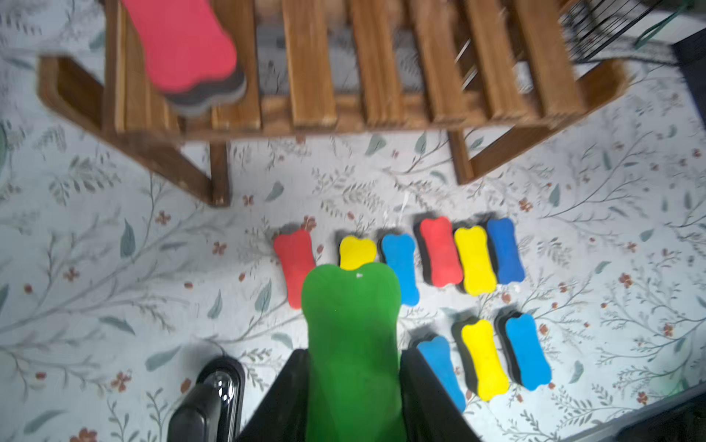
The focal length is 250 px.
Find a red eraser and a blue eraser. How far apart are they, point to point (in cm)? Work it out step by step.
Red eraser: pixel (435, 229), depth ≈ 27.2 cm
Blue eraser: pixel (501, 227), depth ≈ 28.5 cm
Difference in the image plane ≈ 8.0 cm
Depth difference = 28.5 - 27.2 = 1.3 cm
Straight-line distance = sqrt(difference in the image plane^2 + depth difference^2) = sqrt(8.0^2 + 1.3^2) = 8.1 cm
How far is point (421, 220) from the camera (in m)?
0.293
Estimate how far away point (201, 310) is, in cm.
24.0
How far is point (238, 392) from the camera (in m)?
0.226
